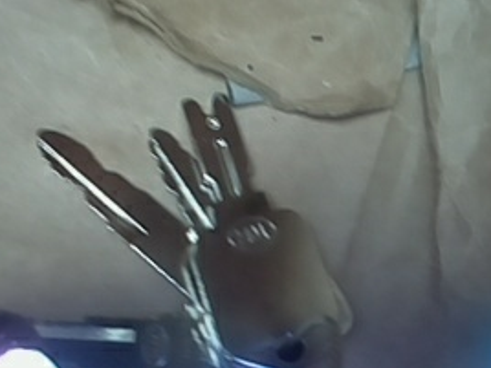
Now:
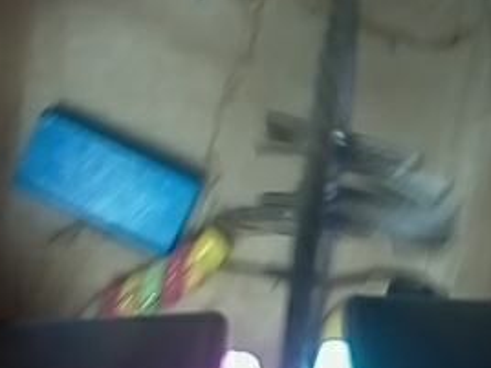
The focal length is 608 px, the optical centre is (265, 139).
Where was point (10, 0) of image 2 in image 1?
out of view
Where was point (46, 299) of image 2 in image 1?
out of view
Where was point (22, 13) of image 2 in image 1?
out of view
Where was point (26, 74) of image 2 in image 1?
out of view
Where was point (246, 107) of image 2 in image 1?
out of view
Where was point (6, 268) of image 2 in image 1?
out of view
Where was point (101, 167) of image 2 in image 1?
out of view
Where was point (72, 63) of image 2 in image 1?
out of view
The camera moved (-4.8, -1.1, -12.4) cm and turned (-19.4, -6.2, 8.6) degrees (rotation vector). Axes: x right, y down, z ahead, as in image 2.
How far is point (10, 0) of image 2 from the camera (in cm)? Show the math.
In image 1: out of view, so can't triangulate
Estimated depth ≈ 20.9 cm
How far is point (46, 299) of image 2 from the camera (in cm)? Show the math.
In image 1: out of view, so can't triangulate
Estimated depth ≈ 21.9 cm
